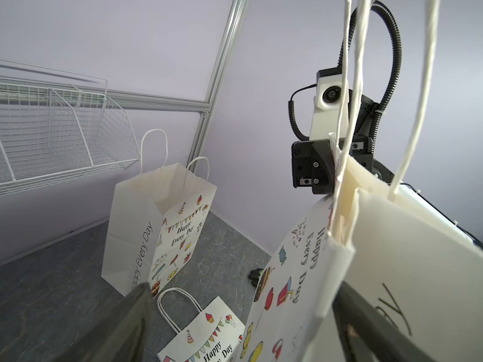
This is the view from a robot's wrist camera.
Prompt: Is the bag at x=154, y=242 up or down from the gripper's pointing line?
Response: down

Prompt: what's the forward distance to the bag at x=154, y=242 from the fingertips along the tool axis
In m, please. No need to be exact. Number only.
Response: 0.26

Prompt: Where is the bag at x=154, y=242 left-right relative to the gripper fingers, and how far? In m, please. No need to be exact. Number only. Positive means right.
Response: -0.17

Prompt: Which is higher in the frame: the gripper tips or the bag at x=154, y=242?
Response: the bag at x=154, y=242

